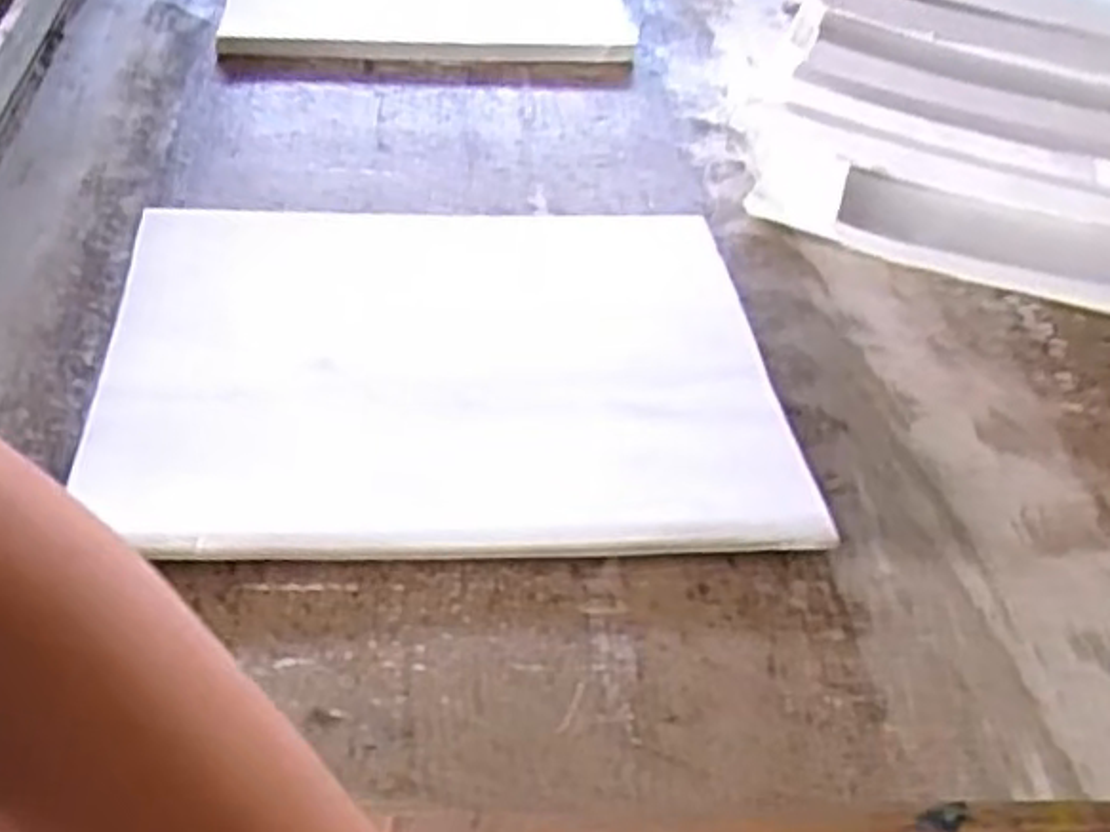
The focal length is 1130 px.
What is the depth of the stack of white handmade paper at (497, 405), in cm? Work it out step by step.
Edges: (69, 470), (810, 470)
Physical size ≈ 30.7 cm
Size in pixels = 810 − 69 = 741 px
Depth = focal length × physical size ÷ size in pixels = 1130 × 30.7 ÷ 741 = 46.8 cm
